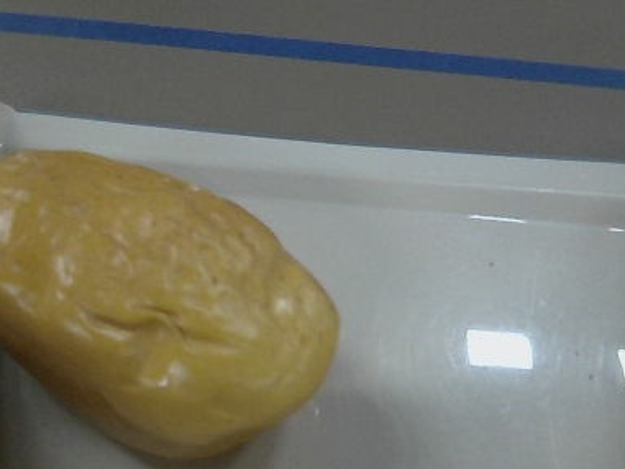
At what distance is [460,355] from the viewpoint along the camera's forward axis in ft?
0.708

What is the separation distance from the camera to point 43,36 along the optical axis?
273 millimetres

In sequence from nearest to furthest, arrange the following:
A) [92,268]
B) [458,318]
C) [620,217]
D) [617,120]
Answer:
1. [92,268]
2. [458,318]
3. [620,217]
4. [617,120]

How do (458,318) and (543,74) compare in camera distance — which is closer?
(458,318)

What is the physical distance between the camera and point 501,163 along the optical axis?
25.3 cm

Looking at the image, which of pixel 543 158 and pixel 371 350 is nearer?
pixel 371 350

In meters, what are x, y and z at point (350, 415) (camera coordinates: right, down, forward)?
(0.010, 0.049, 0.203)

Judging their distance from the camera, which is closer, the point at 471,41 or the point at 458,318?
the point at 458,318

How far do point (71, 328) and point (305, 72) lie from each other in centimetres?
14.9

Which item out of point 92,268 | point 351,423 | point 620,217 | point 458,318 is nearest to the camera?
point 92,268

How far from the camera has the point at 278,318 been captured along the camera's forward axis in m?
0.161

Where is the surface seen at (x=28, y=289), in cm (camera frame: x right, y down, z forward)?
(-5.9, 1.1, 15.9)

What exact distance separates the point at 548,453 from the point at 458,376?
0.102 feet

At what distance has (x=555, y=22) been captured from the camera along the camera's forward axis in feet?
0.987

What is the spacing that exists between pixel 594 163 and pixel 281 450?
0.145 m

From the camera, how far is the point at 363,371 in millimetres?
210

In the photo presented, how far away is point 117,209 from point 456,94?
150 millimetres

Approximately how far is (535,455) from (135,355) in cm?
11.2

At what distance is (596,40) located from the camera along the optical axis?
0.973 feet

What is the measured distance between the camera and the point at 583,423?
207mm

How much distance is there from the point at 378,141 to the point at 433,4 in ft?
0.249

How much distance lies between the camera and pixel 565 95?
0.278 m

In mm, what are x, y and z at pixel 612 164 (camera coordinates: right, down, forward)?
(101, -23, 258)
